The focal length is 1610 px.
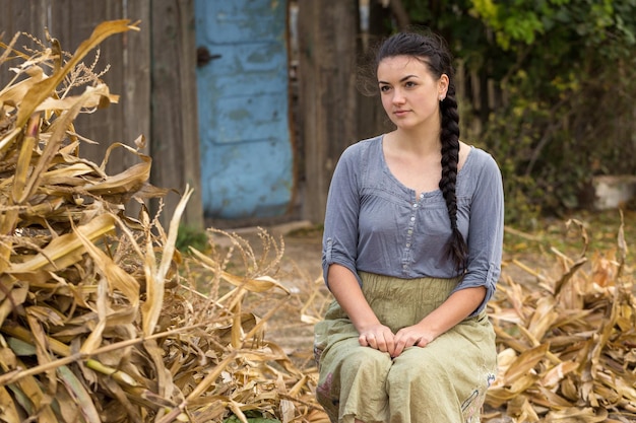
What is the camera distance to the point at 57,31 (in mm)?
9431

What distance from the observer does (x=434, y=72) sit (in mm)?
5126

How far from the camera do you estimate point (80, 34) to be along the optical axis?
31.9ft

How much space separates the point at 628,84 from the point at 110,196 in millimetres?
10807

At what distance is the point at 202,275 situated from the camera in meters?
10.3

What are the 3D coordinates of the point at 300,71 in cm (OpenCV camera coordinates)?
(-15, -115, 1317)

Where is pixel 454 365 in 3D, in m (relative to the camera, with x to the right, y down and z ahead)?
(0.41, 0.46, 4.81)

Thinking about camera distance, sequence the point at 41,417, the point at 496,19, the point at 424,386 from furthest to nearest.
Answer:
the point at 496,19 → the point at 424,386 → the point at 41,417

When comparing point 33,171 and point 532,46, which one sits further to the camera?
point 532,46

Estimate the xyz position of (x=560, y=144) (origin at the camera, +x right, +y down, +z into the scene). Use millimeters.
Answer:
(2210, -612, 14685)

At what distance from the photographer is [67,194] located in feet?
13.6

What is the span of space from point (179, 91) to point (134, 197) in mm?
7160

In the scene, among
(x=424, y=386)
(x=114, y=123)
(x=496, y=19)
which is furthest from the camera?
(x=496, y=19)

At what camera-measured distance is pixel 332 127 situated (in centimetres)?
1338

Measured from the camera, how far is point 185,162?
11.6 m

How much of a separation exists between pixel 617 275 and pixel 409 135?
2.38 m

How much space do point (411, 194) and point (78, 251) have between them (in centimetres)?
152

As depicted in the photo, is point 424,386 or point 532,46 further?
point 532,46

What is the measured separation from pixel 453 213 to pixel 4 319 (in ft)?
5.71

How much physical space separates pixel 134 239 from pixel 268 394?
135cm

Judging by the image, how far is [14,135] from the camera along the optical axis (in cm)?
397

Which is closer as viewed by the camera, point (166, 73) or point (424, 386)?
point (424, 386)

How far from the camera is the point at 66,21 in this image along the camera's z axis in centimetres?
956
